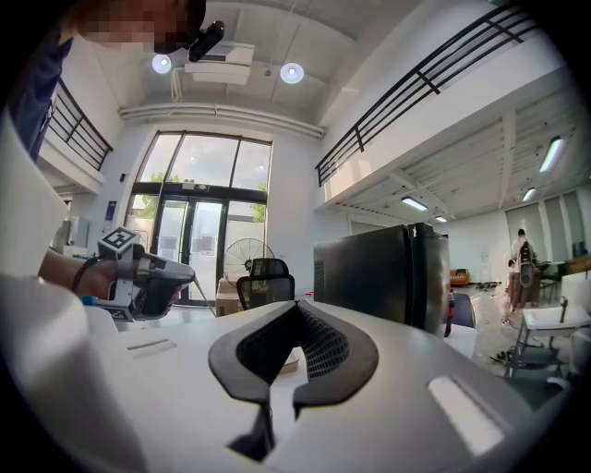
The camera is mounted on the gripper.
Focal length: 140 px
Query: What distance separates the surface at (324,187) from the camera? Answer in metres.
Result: 2.99 m
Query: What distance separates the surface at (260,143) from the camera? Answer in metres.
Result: 3.52 m
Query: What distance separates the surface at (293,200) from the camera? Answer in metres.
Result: 3.32 m
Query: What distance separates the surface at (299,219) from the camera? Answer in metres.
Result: 3.30 m
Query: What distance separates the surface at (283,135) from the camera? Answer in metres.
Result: 3.54 m
